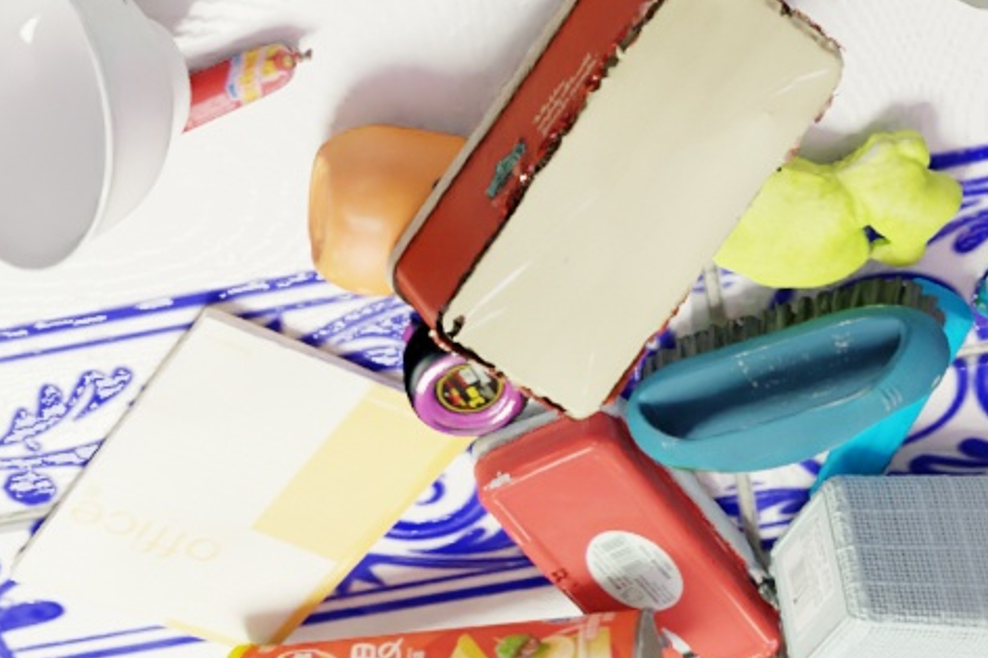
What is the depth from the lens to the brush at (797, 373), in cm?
81.1
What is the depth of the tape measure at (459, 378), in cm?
82.4
